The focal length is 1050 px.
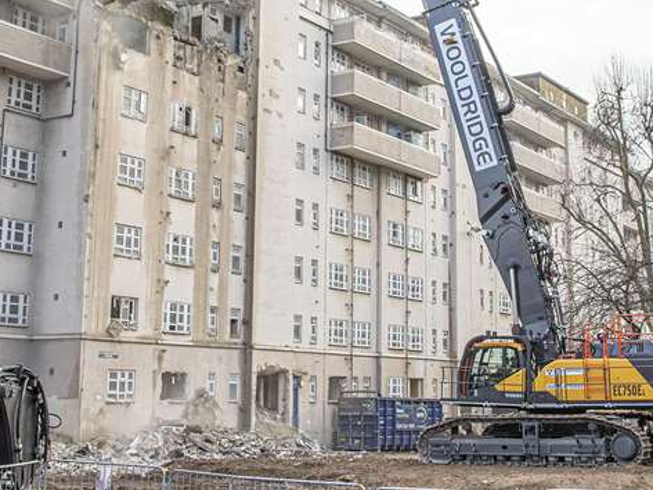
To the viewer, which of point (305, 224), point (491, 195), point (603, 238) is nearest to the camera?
point (491, 195)

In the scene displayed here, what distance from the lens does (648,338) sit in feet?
79.4

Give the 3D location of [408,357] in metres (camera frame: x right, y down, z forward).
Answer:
(4.12, 5.56, 52.81)

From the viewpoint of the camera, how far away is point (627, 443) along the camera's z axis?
2364 cm

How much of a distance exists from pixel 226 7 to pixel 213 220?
9.80 meters

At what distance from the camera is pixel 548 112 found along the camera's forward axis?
7149 cm

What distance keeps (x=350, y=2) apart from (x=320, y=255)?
44.3ft

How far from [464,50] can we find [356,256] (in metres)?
26.8

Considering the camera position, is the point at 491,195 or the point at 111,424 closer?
the point at 491,195

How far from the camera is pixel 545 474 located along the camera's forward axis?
74.4 feet

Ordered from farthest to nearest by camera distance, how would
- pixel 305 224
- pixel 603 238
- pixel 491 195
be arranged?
1. pixel 305 224
2. pixel 603 238
3. pixel 491 195

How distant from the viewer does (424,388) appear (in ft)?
177

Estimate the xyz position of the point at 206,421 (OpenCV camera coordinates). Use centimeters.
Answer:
(-451, 662, 4046)

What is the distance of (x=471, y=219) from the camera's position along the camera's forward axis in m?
60.1

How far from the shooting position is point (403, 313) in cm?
5297

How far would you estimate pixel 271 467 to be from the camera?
28608 millimetres

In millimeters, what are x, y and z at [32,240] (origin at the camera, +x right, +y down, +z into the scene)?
(-10490, -209, 37862)

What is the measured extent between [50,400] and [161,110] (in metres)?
11.5

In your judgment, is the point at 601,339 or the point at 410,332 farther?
the point at 410,332

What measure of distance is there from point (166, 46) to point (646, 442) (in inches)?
947

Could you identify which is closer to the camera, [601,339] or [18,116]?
[601,339]

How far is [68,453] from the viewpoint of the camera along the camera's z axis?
33592 millimetres

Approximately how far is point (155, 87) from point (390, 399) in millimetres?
14717
